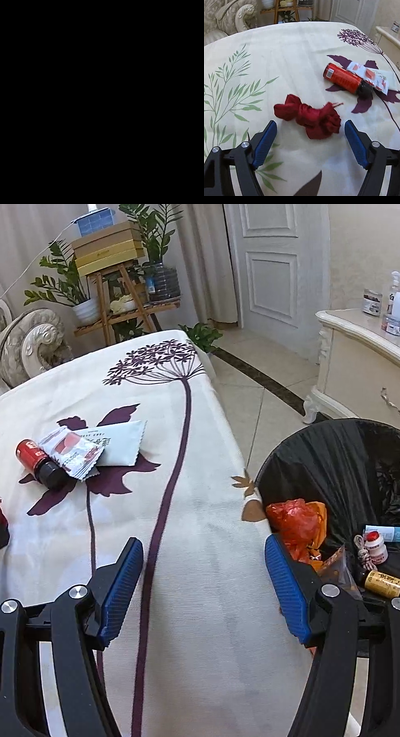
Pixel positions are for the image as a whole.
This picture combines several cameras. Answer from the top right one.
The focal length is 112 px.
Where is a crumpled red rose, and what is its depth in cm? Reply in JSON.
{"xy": [311, 117], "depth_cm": 9.9}
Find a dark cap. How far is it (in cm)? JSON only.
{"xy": [365, 89], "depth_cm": 13.5}
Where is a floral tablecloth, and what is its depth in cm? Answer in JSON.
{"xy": [283, 52], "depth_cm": 19.5}
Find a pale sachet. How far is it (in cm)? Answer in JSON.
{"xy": [390, 79], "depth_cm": 15.4}
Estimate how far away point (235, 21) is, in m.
0.62
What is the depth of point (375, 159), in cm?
5.6
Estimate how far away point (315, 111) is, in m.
0.10
